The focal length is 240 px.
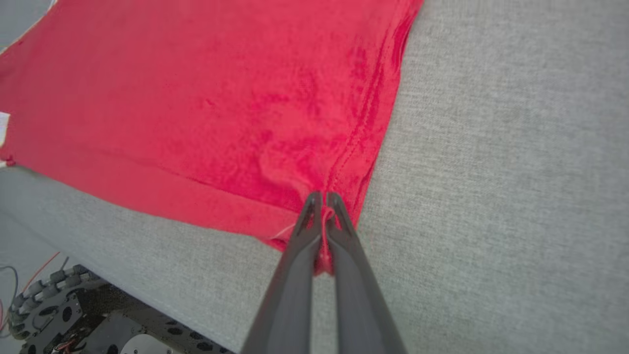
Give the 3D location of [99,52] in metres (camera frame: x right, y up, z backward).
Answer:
(-0.186, 0.107, -0.202)

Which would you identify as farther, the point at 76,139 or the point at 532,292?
the point at 76,139

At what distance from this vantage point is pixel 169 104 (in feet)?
0.55

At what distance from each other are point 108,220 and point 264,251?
133 mm

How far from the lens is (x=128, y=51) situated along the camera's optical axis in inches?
7.51

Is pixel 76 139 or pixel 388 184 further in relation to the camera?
pixel 76 139

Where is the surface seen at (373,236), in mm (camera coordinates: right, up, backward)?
(31, -32, -125)

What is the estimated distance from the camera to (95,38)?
208 millimetres

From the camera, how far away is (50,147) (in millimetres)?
196

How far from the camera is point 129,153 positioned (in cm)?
17.0

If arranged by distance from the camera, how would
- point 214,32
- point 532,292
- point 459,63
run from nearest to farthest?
point 532,292 < point 459,63 < point 214,32

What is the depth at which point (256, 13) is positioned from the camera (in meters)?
0.16

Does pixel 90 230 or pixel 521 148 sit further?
pixel 90 230

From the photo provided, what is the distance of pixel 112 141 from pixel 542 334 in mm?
279

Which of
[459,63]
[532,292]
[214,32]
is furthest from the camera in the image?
[214,32]

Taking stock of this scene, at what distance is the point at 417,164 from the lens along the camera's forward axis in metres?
0.12

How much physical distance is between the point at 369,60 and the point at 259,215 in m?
0.11

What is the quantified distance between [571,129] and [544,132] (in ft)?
0.04

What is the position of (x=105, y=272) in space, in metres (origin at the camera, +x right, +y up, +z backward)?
(-0.153, -0.072, -0.173)

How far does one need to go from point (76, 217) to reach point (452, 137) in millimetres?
277

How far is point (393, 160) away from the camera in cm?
12.9

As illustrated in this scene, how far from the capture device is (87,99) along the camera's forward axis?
194mm

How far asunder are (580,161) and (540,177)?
2.0cm
